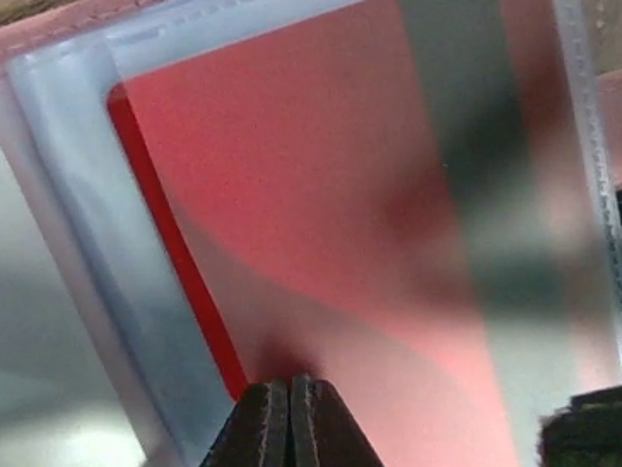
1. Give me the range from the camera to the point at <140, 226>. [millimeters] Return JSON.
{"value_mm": 82}
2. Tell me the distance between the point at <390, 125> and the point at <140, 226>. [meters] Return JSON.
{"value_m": 0.033}
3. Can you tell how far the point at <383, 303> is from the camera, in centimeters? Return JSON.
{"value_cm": 9.0}
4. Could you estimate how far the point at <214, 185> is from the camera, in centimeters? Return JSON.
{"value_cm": 8.2}
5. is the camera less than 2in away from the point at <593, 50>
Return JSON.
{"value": false}
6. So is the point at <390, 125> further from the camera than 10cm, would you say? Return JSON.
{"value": false}
